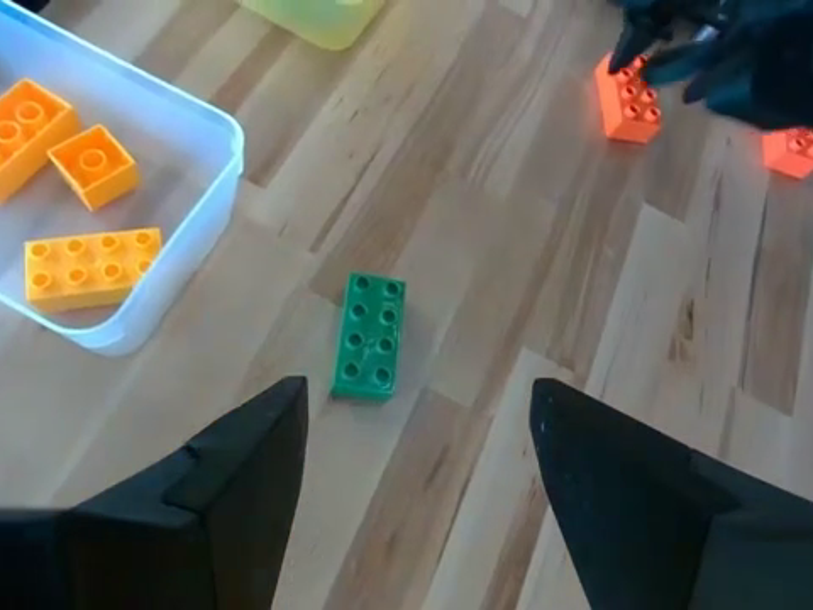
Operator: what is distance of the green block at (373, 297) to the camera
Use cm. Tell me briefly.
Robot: The distance between the lens and the green block at (373, 297) is 29.4 centimetres.
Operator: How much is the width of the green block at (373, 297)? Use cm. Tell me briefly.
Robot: For the green block at (373, 297), the width is 3.1 centimetres.
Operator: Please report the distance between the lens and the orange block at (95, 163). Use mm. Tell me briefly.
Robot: Along the camera's viewing axis, the orange block at (95, 163) is 294 millimetres out.
